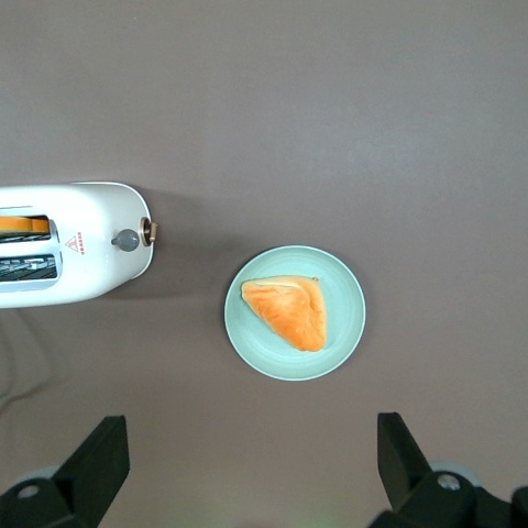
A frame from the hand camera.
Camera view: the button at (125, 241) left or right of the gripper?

left

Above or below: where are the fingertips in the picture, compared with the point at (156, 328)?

Below

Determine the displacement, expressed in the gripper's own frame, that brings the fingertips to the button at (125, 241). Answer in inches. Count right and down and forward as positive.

[-6.3, -1.6, 12.1]

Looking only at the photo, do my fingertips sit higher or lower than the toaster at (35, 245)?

Lower

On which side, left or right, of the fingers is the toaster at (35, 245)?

left

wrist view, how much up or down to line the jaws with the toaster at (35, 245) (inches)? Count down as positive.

-1.4

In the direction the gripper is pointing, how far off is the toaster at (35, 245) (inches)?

11.8

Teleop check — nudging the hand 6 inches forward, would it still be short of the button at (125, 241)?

Yes

